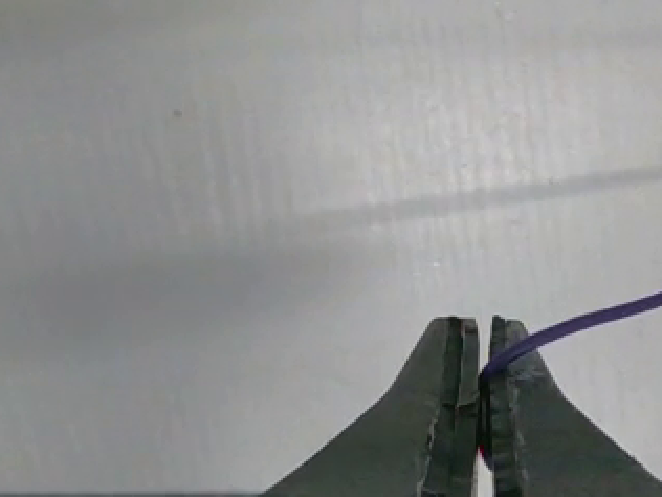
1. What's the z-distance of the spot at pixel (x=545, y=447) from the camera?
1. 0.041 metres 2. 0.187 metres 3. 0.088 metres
3
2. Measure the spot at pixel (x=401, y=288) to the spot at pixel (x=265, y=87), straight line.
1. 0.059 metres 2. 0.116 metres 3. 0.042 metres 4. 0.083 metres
1
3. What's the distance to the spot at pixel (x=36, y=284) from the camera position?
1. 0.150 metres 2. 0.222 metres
2
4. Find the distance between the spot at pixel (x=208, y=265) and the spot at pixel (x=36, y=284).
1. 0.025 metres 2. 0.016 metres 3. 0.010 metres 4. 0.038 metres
4
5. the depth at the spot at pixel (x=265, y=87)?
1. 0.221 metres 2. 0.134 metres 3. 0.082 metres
1
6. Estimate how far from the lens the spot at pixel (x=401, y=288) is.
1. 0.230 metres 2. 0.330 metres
1
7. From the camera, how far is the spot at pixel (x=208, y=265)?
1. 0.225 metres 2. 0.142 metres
1
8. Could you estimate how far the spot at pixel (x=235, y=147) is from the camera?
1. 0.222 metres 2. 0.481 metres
1
